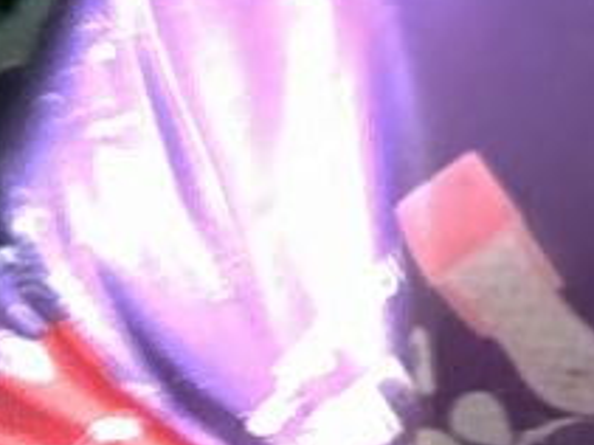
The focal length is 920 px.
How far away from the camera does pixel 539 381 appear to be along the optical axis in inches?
2.92

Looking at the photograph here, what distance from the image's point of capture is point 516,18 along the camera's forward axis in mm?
71

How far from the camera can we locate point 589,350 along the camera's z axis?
0.07m

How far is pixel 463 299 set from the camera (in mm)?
74

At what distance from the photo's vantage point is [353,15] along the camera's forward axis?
0.07m

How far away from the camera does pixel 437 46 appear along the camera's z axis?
72 mm

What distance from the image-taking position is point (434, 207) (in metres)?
0.07

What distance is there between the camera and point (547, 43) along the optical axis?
7.1cm
